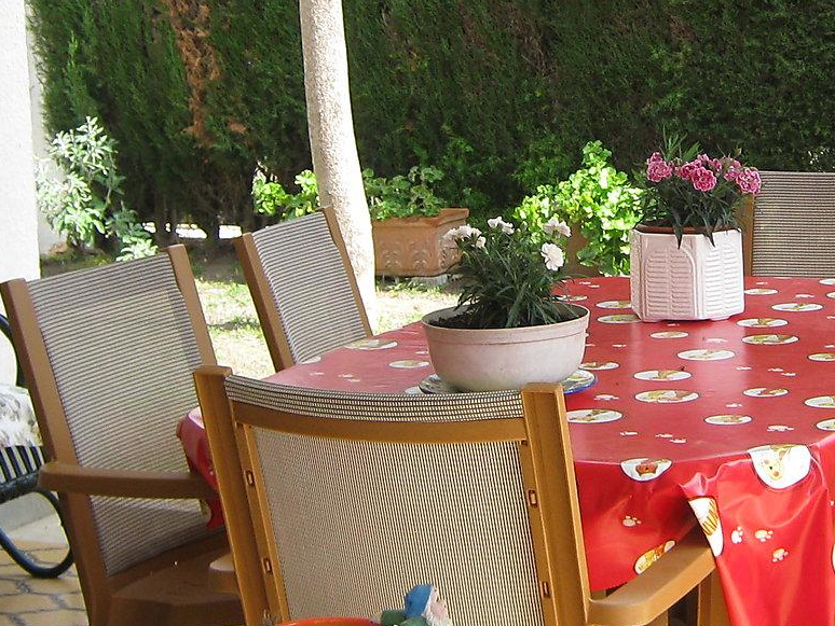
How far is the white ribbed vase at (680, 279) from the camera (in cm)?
382.6
